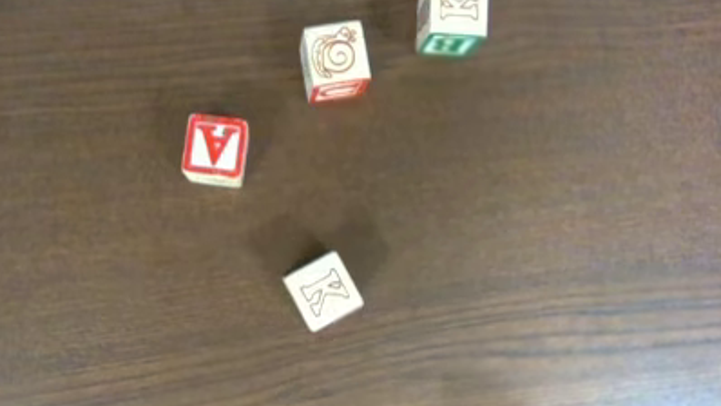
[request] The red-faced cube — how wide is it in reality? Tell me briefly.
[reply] Just about 3.3 cm.
